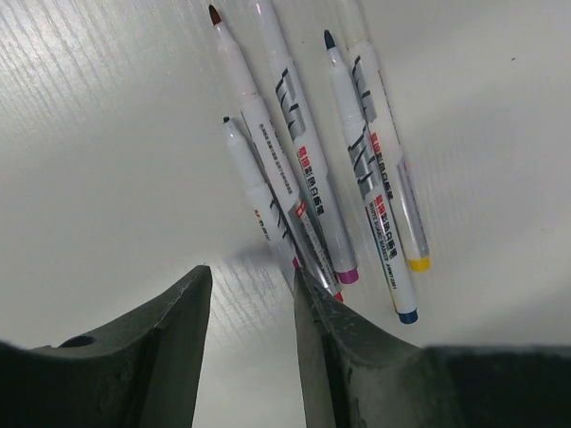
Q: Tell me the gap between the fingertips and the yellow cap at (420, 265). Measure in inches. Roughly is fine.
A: 3 in
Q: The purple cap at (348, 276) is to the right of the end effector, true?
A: yes
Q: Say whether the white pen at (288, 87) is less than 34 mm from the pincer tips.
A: no
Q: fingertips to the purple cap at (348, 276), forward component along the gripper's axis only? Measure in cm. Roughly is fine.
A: 1 cm
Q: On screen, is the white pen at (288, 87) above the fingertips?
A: yes
